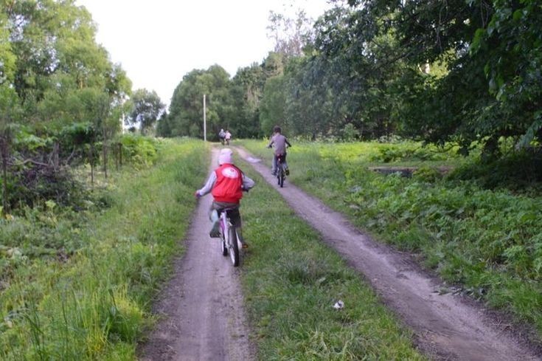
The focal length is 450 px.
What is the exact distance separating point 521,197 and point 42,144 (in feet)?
43.0

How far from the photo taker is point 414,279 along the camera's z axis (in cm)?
654

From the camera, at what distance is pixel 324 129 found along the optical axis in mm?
39844

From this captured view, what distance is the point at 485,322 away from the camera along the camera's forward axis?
5070 millimetres

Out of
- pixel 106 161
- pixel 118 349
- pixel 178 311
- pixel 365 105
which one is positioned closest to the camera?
pixel 118 349

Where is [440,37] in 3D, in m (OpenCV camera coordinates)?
(4.33, -3.66, 11.59)

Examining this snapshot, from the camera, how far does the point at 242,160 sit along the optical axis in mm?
24969

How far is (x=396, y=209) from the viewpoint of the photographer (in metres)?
9.60

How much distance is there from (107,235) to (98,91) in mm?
29672

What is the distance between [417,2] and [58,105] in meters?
28.0

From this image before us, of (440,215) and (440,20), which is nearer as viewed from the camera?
(440,215)

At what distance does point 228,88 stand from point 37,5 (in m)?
32.7

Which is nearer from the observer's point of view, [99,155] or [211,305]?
[211,305]

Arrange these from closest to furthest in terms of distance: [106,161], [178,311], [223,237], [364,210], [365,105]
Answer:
1. [178,311]
2. [223,237]
3. [364,210]
4. [365,105]
5. [106,161]

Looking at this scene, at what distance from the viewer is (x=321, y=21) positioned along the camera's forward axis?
13.0 meters

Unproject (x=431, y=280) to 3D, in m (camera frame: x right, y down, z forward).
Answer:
(2.29, 1.43, 6.46)

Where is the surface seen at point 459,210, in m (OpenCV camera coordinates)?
(3.58, 0.56, 8.61)

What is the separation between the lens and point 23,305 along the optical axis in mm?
5590

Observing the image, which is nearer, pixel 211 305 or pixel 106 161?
pixel 211 305

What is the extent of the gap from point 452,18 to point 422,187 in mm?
4144

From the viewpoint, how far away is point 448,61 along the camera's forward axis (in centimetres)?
1217

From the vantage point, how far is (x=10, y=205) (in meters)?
10.5

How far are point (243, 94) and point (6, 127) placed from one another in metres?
60.2
